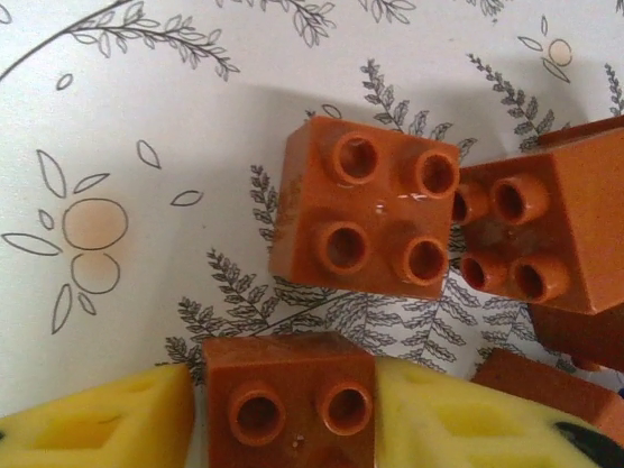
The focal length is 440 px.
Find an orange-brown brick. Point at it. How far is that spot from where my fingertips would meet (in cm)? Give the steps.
Where the fingertips would meet: pixel (277, 380), depth ≈ 9.4 cm
Orange-brown brick: pixel (287, 384), depth ≈ 8.0 cm
Ahead = object depth - fingertip depth = 8.0 - 9.4 = -1.4 cm
Right of the fingertips ≈ 0.2 cm
Down from the fingertips ≈ -0.4 cm
Distance = √(ahead² + right² + down²) = √((-1.4)² + 0.2² + (-0.4)²) = 1.5 cm
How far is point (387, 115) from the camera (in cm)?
10.5
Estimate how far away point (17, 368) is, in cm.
8.7
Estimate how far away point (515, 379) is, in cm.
10.1
